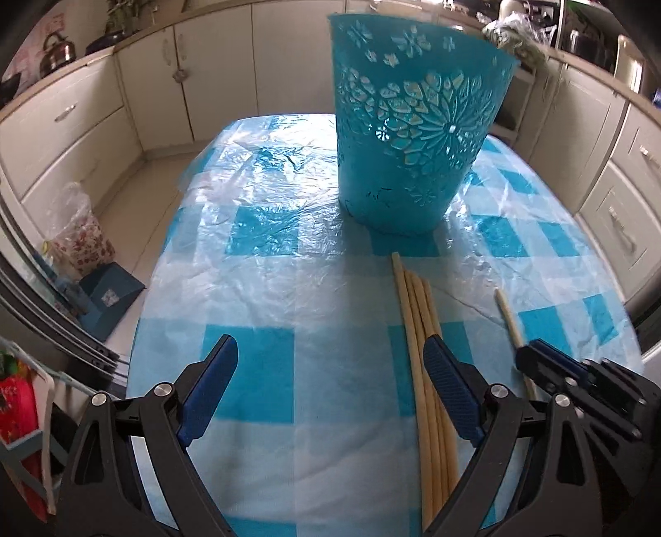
I'd like to know which is nearer the camera: point 522,258 or point 409,172. Tell me briefly.
=> I'd say point 409,172.
Work out how far point 241,190 is from point 390,436. Round it. Tell me briefly.
=> roughly 23cm
Please determine whether point 482,269 is closer to the camera than point 325,369. (yes/no)
=> no
Estimate the extra distance from the camera to point 286,267 compared with point 390,436. Round it. Tell me briefly.
=> Looks like 6cm.
Taking depth into account, what's the distance between point 482,269 and point 286,267? Round it. Tell me briefly.
=> Somewhere around 16cm.
What's the distance from my viewpoint to point 241,190? Round it. Tell me briefly.
=> Looks like 23cm.
If I drew a straight line from point 409,172 to point 522,258, how long would it be? Round it. Tell me briefly.
=> It's about 15cm.
